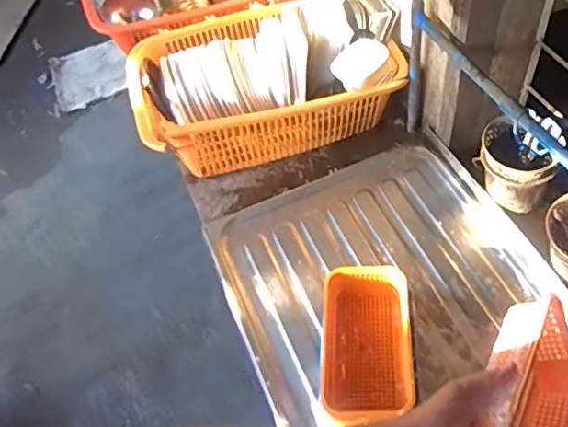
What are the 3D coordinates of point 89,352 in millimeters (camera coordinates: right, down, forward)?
(-554, 397, 1806)

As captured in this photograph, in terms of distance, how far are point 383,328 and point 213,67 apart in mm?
616

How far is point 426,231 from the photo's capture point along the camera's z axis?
3.406 ft

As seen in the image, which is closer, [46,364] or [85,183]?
[46,364]

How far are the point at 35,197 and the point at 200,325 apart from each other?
2.728 ft

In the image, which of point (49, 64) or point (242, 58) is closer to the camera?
point (242, 58)

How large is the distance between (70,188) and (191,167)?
1124 millimetres

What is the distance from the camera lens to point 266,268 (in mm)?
1037

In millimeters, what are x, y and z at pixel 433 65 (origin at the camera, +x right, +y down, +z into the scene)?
(286, -282, 1024)

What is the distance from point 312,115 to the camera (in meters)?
1.074

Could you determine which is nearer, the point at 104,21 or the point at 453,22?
the point at 453,22

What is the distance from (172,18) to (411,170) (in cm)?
63.6

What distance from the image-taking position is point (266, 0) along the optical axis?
1.272 m

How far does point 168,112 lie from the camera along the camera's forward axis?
1.153 metres

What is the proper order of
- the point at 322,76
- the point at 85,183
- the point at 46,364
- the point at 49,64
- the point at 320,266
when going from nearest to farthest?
1. the point at 320,266
2. the point at 322,76
3. the point at 46,364
4. the point at 85,183
5. the point at 49,64

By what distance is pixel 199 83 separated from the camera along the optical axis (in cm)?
112.4

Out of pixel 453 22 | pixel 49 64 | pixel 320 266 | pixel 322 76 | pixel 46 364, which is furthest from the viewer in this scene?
pixel 49 64

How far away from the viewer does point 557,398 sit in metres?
0.602

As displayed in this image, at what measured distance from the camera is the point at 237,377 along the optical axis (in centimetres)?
165.6

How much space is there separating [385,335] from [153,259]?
3.833 feet

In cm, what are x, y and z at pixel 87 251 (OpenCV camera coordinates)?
(-63.2, 11.5, 198.9)

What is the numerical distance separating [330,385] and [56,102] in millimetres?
1921

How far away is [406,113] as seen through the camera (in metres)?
1.168
